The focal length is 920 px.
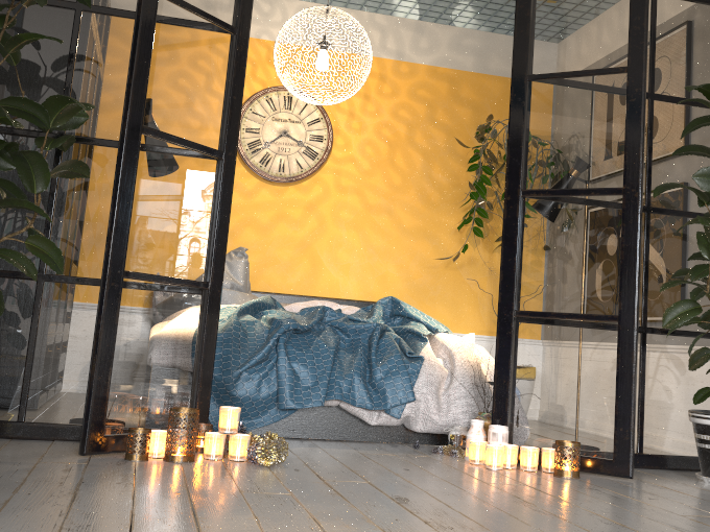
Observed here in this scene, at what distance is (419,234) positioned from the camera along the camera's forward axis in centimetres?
693

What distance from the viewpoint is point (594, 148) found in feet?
13.3

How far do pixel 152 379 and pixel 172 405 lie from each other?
0.53 ft

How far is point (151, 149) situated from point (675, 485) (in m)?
2.49

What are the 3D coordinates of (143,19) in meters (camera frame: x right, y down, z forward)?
(-0.81, -0.94, 3.50)

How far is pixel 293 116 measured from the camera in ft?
22.1

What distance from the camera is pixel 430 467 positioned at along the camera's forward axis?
3.80 meters

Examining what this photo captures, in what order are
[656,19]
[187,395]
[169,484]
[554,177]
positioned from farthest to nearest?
[656,19] → [554,177] → [187,395] → [169,484]

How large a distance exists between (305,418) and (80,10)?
2.12 metres

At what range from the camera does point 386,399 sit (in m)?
4.41

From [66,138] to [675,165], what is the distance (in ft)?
9.28

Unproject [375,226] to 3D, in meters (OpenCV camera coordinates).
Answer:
(0.15, -0.29, 6.86)

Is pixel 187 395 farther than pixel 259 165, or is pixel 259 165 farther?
pixel 259 165

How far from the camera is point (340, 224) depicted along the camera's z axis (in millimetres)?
6804

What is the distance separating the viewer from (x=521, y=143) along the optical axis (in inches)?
167

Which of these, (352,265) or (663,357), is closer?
(663,357)

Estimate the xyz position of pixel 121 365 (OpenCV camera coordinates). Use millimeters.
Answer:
(-860, 364, 3498)

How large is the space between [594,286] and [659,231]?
654mm

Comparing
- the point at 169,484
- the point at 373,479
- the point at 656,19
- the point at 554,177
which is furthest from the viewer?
the point at 656,19

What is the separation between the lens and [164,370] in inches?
145

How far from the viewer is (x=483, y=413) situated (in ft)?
14.3

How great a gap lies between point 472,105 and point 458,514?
4774 mm
